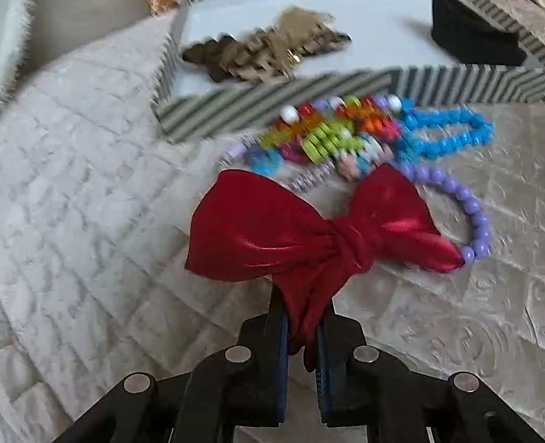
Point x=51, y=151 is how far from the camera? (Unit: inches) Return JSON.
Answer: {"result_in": 9.4}
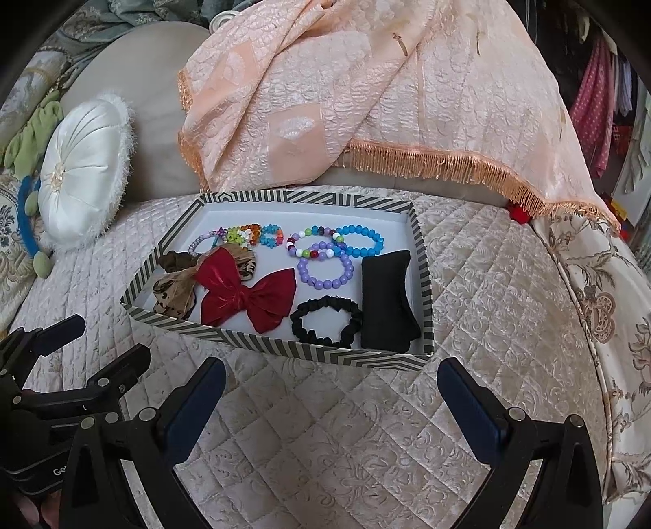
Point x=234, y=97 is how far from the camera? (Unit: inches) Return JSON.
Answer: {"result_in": 12.0}
